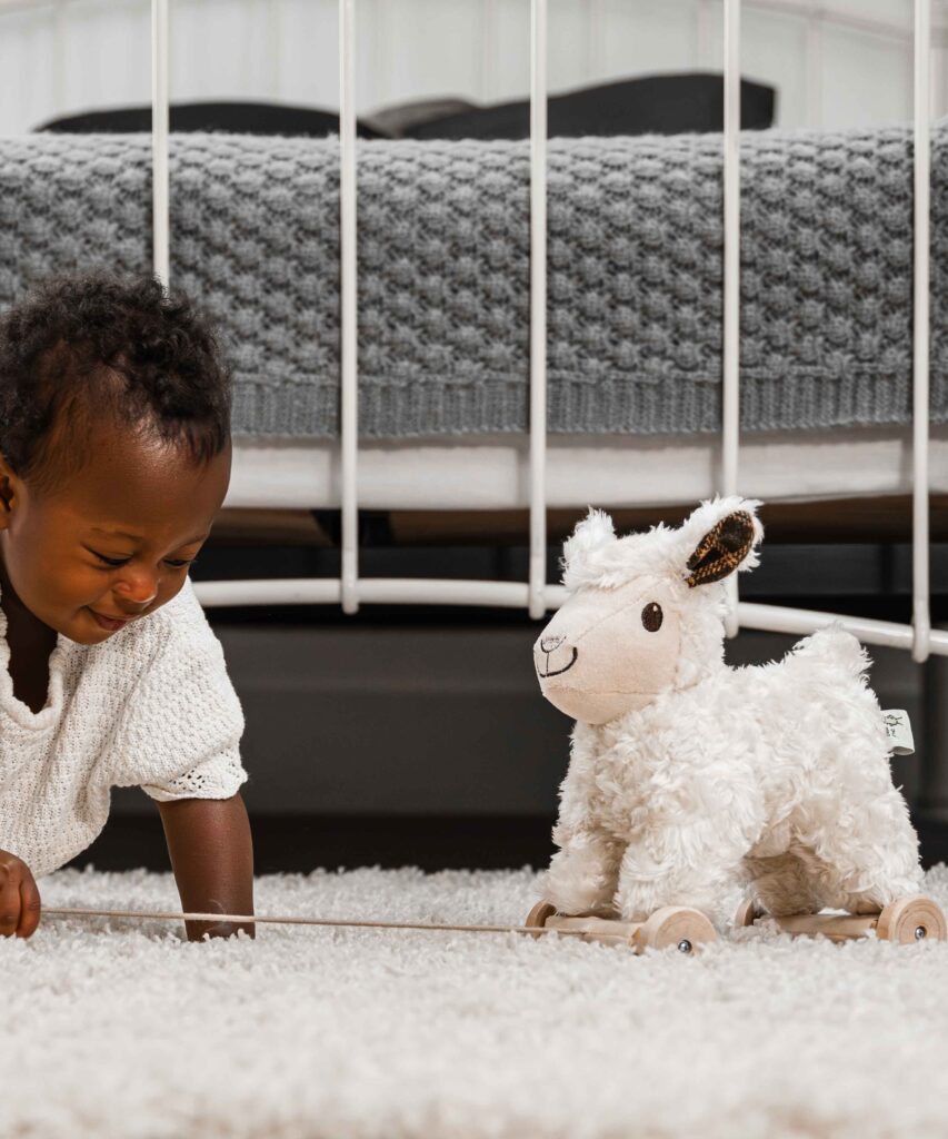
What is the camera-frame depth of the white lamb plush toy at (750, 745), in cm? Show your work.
Edges: (720, 498), (720, 925)
True span parallel to the image plane ≈ 20.1 cm
Span in pixels = 925 − 498 = 427 px
Focal length ≈ 3050 px
Depth = focal length × true span / span in pixels = 3050 × 20.1 / 427 = 143.6 cm
